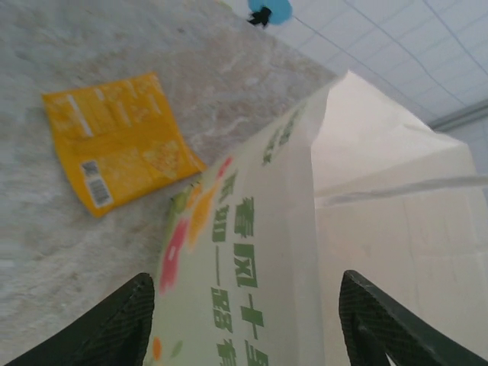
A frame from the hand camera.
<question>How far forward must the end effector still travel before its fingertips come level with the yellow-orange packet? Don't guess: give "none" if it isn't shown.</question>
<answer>about 0.23 meters</answer>
